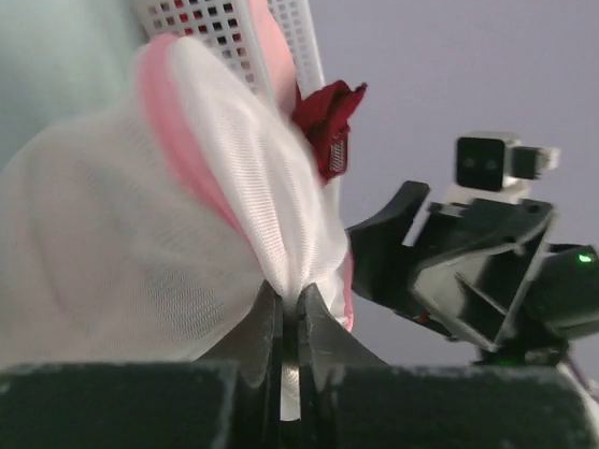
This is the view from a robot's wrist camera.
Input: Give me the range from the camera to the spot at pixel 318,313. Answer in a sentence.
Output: From where the picture was taken, the spot at pixel 318,313 is about 106 mm away.
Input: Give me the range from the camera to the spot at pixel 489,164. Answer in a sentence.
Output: From where the picture was taken, the spot at pixel 489,164 is about 325 mm away.
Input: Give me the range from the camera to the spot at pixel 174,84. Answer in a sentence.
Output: From where the picture was taken, the spot at pixel 174,84 is about 133 mm away.
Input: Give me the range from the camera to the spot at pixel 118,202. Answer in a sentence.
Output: From where the picture was taken, the spot at pixel 118,202 is about 155 mm away.
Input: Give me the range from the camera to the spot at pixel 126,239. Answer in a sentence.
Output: From where the picture was taken, the spot at pixel 126,239 is about 155 mm away.
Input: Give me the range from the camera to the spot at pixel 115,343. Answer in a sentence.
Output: From where the picture was taken, the spot at pixel 115,343 is about 155 mm away.
